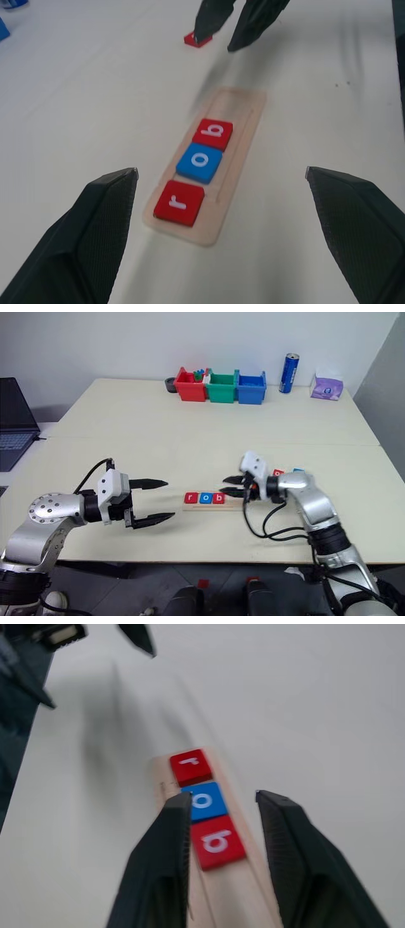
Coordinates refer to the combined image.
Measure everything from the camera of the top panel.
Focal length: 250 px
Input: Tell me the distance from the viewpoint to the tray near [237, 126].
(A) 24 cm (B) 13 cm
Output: A
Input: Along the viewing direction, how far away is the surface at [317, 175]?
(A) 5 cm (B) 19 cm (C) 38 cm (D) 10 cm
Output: D
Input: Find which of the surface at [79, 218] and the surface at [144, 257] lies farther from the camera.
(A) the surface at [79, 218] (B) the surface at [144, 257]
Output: B
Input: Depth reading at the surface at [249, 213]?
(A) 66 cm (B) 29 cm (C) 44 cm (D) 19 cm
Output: D
